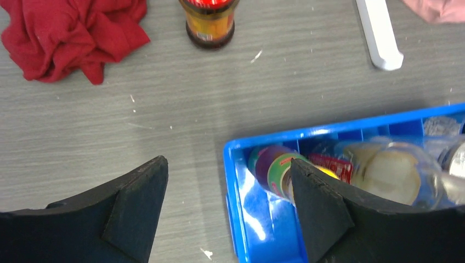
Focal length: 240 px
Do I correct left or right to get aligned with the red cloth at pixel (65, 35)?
left

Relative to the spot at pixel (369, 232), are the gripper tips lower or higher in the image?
higher

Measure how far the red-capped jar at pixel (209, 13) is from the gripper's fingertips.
about 15.4cm

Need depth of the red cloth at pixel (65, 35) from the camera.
about 25.3cm

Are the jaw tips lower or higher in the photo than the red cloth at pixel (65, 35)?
lower

